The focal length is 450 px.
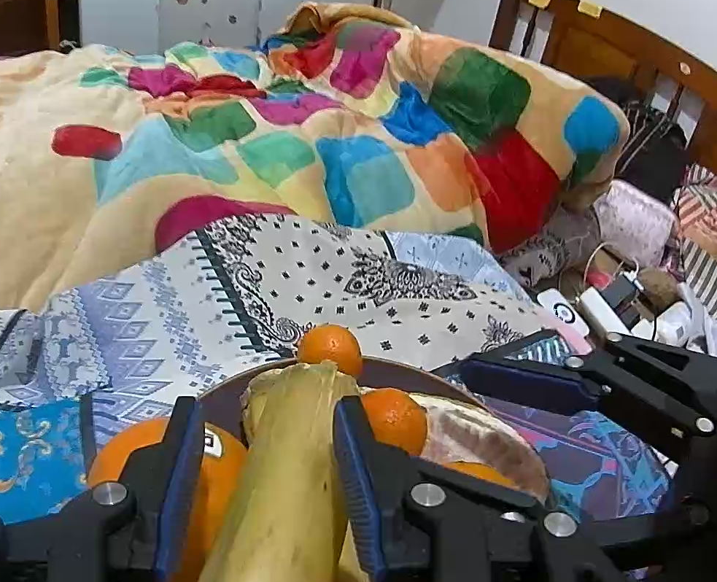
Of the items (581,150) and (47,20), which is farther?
(47,20)

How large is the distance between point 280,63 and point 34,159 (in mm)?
651

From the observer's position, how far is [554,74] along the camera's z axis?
56.9cm

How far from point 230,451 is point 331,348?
0.239 ft

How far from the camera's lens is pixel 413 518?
7.6cm

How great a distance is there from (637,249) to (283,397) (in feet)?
2.97

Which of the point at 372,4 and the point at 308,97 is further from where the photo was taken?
the point at 372,4

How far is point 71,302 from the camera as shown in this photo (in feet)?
0.94

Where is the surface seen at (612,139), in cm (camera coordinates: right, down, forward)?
(37.2, -20.9, 54.0)

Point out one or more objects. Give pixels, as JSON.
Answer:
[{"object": "bright quilt", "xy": [197, 147]}]

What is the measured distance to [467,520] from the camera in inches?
2.86

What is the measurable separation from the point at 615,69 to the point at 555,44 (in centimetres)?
25.0

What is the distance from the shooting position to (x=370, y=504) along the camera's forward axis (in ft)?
0.26

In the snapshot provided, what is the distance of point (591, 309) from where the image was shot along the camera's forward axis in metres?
0.63

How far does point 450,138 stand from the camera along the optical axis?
0.58 metres

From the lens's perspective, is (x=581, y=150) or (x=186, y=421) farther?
(x=581, y=150)

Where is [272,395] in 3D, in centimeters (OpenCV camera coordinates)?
(-2.9, 3.6, 15.0)

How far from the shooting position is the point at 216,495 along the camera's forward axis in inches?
5.01
